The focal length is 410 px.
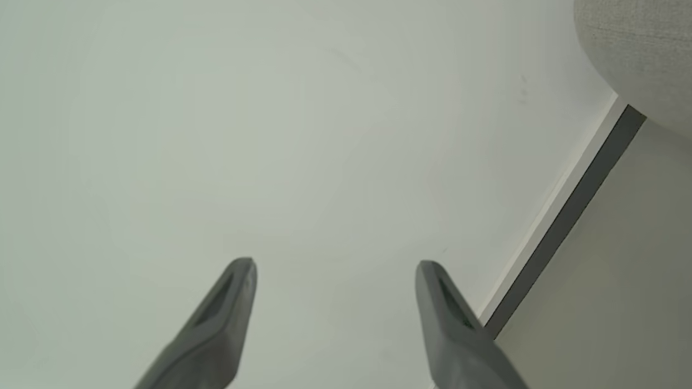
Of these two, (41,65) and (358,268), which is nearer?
(41,65)

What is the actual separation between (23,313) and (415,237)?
0.744 meters

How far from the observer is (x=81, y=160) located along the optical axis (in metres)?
0.621

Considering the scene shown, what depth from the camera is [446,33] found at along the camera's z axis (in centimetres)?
58.0

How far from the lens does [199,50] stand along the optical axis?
1.873 ft

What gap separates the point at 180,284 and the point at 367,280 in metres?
0.340

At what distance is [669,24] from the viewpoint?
247mm

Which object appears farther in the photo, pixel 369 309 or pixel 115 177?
pixel 369 309

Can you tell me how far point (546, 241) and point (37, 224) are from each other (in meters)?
0.866

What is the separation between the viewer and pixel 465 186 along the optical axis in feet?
2.208

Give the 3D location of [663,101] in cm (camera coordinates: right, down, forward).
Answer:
(22.3, -6.5, 29.3)

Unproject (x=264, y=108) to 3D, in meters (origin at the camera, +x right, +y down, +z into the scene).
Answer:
(-0.118, -0.123, 0.606)

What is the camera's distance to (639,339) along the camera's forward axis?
527mm

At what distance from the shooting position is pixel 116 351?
782 millimetres

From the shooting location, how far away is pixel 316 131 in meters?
0.625

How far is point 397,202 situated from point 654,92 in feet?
1.367

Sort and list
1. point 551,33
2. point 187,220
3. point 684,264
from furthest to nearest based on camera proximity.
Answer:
1. point 187,220
2. point 551,33
3. point 684,264

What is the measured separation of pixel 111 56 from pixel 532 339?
31.85 inches

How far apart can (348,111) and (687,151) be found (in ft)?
1.534

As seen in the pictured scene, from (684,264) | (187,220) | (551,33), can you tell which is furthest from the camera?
(187,220)

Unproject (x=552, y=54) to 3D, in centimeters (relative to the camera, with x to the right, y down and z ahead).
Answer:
(29.0, -19.6, 59.8)

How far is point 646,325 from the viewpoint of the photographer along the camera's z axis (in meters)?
0.525
